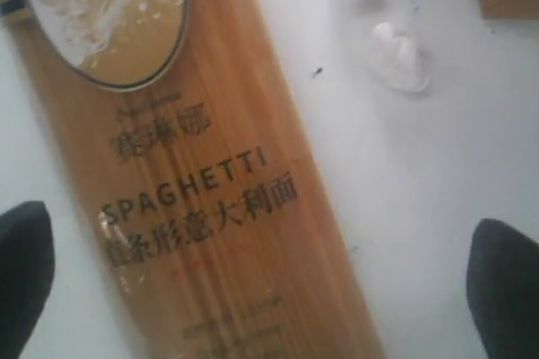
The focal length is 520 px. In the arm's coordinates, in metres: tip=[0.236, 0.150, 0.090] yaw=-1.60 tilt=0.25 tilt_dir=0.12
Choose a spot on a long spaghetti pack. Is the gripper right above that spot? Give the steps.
Long spaghetti pack: pixel (204, 196)
Where the gripper would land: (268, 185)
Error right in the picture ≈ -0.021 m
Error up in the picture ≈ -0.004 m
Picture right, in the arm's axes = (cos(yaw), sin(yaw)) = (cos(-1.60), sin(-1.60)) = (-0.029, -1.000)
Picture up, in the arm's axes = (-sin(yaw), cos(yaw)) = (1.000, -0.029)
Move = error right × picture right + error up × picture up = -0.021 × (-0.029, -1.000) + (-0.004) × (1.000, -0.029) = (-0.003, 0.021) m
New position = tip + move = (0.236, 0.150) + (-0.003, 0.021) = (0.233, 0.171) m
Length of the move = √((-0.003)² + 0.021²) = 0.021 m
Lined up (within 0.02 m)? 0.021 ≥ 0.02, so no
